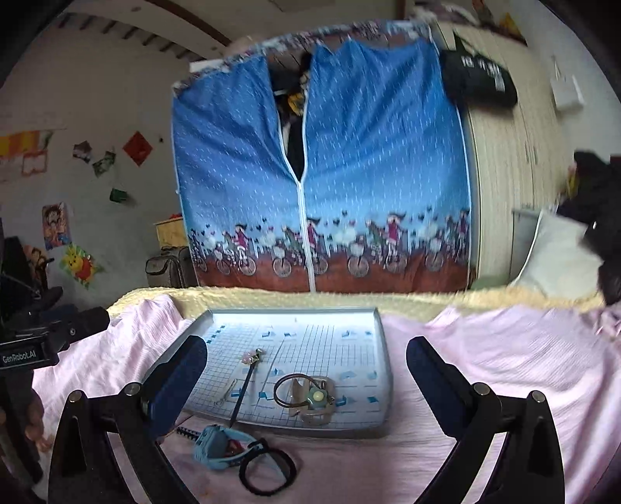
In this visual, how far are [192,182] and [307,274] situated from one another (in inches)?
32.77

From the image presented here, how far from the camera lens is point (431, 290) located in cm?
101.5

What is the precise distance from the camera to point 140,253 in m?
2.023

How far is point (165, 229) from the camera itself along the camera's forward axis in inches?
60.88

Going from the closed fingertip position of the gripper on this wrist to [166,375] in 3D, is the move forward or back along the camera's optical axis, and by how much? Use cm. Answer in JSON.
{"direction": "back", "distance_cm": 6.1}

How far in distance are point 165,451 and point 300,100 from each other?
129.1cm

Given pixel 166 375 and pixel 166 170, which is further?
pixel 166 170

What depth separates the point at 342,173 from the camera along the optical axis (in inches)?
37.43

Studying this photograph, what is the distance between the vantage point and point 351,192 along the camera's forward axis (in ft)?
3.141

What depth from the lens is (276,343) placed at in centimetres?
40.4

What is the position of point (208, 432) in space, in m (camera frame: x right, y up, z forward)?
(-0.109, -0.180, 0.204)

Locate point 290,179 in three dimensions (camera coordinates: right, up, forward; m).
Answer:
(-0.074, 0.411, 1.022)

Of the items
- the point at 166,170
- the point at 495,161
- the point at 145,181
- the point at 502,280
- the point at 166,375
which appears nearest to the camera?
the point at 166,375

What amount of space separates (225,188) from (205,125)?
0.418m

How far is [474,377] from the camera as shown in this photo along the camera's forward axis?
22.0cm

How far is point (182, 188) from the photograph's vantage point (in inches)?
47.81

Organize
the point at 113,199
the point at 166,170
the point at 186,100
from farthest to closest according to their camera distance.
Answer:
the point at 166,170
the point at 113,199
the point at 186,100

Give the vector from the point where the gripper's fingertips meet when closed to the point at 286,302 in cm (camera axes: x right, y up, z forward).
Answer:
(-5.0, -4.1, 43.1)

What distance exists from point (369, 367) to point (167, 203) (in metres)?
2.795

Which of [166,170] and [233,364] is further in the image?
[166,170]

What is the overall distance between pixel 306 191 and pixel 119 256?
1971mm

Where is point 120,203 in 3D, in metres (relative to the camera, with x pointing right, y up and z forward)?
(-1.849, 0.660, 1.764)

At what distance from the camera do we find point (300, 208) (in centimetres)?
104.1

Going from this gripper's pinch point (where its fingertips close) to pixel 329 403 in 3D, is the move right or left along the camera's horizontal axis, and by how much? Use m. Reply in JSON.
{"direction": "right", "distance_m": 0.024}

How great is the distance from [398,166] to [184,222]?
1.191 metres

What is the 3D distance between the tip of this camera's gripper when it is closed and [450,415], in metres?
0.086

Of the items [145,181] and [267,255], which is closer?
[267,255]
